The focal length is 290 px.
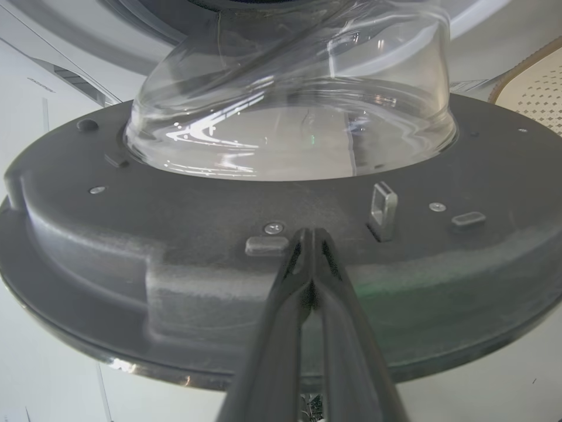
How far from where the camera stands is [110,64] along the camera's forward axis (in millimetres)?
350

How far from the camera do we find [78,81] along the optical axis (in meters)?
0.367

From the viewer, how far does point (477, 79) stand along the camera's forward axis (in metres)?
0.395

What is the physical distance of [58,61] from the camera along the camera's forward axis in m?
0.329

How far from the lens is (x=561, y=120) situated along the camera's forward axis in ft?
1.152

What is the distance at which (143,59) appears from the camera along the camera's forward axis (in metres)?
0.352

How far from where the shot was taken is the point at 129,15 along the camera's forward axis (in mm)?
297

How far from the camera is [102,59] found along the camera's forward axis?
341mm

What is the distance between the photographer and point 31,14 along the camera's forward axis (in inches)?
10.39
